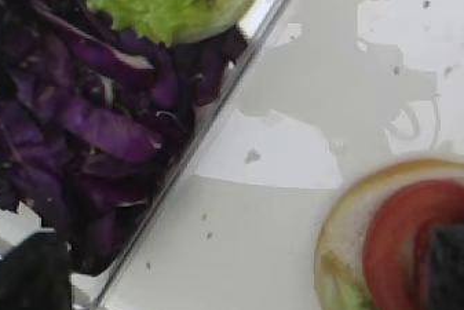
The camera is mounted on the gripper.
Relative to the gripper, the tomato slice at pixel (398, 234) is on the right.
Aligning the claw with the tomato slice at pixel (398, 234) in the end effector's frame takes 5.5 centimetres right and 5.7 centimetres down.
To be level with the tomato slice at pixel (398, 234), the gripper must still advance 10.8 centimetres.
